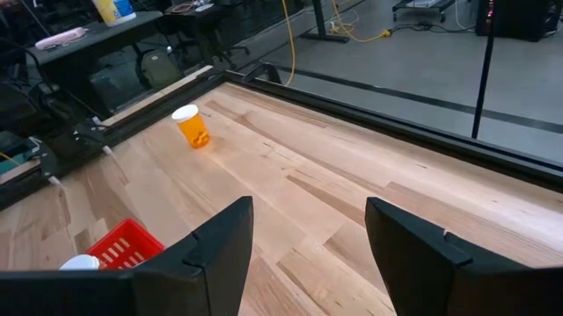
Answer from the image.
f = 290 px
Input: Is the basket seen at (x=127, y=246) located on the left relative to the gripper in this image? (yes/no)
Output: Yes.
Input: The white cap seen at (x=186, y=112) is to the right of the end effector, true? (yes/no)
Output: No.
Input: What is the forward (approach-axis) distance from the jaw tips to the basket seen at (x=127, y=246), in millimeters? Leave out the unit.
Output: 166
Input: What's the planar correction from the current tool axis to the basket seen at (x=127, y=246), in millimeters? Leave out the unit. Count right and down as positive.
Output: -189, 148
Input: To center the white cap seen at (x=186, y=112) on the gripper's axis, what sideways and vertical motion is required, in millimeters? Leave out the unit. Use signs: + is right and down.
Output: -181, 42
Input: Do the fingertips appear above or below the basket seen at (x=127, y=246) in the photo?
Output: Above.
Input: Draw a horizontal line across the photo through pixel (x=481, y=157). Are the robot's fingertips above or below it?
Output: Below.
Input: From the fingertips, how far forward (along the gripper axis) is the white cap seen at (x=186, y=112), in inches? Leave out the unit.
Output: 15.2
